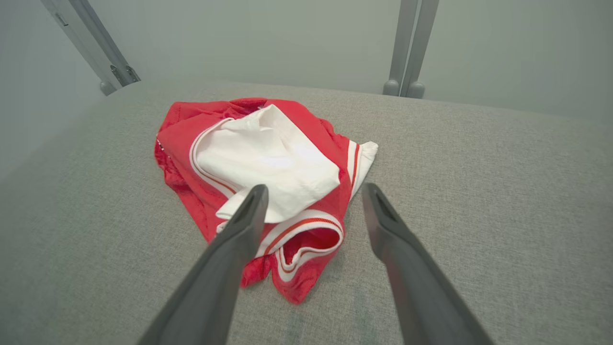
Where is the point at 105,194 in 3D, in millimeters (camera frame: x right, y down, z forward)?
(-254, 28, 291)

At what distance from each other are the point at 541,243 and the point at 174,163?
14.30 inches

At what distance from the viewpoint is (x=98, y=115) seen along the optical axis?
0.432 metres

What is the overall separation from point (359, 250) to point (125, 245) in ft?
0.794

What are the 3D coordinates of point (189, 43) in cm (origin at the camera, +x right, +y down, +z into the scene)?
(-36.8, -40.7, 73.6)

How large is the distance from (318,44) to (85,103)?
778 millimetres

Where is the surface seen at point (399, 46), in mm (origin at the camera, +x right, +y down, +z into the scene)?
(227, -304, 566)

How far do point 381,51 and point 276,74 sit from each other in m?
0.314

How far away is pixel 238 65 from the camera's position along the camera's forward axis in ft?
2.445

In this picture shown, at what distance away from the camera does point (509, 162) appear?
265 millimetres

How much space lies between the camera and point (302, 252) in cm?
16.9

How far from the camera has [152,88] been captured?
47.7 cm

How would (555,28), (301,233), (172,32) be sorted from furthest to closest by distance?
1. (172,32)
2. (555,28)
3. (301,233)

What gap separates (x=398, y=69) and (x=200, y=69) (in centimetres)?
63.5

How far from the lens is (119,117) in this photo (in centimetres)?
40.9

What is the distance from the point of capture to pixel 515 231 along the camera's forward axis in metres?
0.211

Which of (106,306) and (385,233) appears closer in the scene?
(385,233)

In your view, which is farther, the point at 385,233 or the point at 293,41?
the point at 293,41

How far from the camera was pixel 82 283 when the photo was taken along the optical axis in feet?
0.748

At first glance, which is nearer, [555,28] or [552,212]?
[552,212]

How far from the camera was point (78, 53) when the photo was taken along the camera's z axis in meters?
0.708

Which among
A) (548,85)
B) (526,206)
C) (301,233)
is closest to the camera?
(301,233)

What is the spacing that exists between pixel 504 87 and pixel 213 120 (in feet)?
2.204
